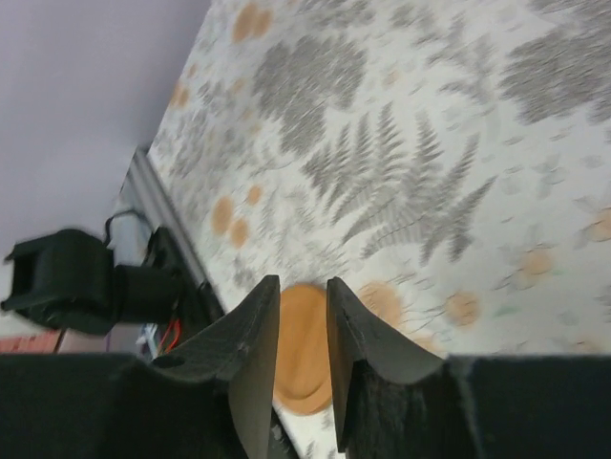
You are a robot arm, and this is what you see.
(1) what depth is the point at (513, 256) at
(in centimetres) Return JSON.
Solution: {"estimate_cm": 20.3}
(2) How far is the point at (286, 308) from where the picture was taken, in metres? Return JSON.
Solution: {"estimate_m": 0.309}
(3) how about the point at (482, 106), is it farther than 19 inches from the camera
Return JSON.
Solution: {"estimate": false}
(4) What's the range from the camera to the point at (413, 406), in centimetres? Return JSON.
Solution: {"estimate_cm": 4.3}
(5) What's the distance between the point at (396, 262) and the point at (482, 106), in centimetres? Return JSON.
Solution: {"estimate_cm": 10.1}
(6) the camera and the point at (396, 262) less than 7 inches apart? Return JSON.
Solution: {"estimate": false}
